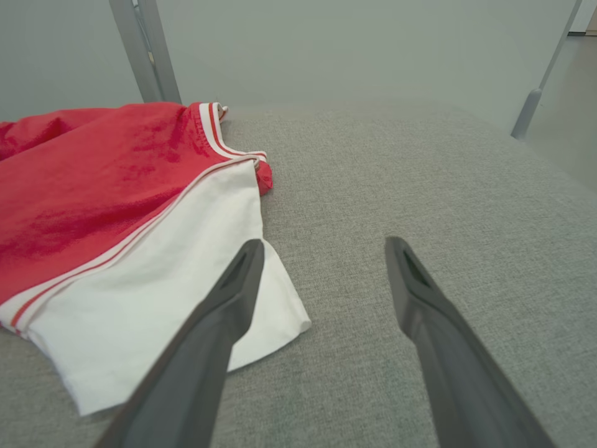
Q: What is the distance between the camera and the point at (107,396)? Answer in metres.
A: About 0.129 metres.
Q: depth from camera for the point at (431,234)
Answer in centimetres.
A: The camera is 21.2 centimetres from the point at (431,234).
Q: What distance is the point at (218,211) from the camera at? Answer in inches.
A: 7.5 inches.
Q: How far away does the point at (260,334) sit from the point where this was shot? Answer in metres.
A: 0.153 metres from the camera.
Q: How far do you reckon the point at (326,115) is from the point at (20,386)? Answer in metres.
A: approx 0.347 metres
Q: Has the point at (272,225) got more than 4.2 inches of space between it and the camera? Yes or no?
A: yes
